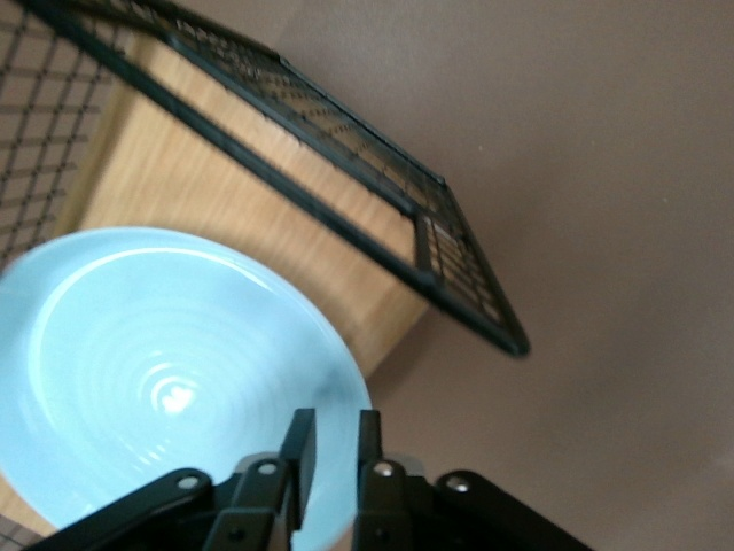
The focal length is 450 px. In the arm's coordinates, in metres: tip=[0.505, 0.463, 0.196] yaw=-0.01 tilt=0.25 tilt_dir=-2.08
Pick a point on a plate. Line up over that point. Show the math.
Plate: pixel (158, 352)
Where the gripper would land: (348, 407)
Offset right in the image ≈ -0.086 m
Offset up in the image ≈ 0.015 m
Image right, in the arm's axes = (cos(yaw), sin(yaw)) = (cos(-0.01), sin(-0.01)) = (1.000, -0.010)
Image up, in the arm's axes = (-sin(yaw), cos(yaw)) = (0.010, 1.000)
Move = offset right * image right + offset up * image up = -0.086 * (1.000, -0.010) + 0.015 * (0.010, 1.000) = (-0.086, 0.016) m
New position = tip + move = (0.505, 0.463) + (-0.086, 0.016) = (0.419, 0.479) m
Length of the move = sqrt((-0.086)^2 + 0.016^2) = 0.087 m
Lined up before moving (within 0.02 m)? 0.087 >= 0.02, so no
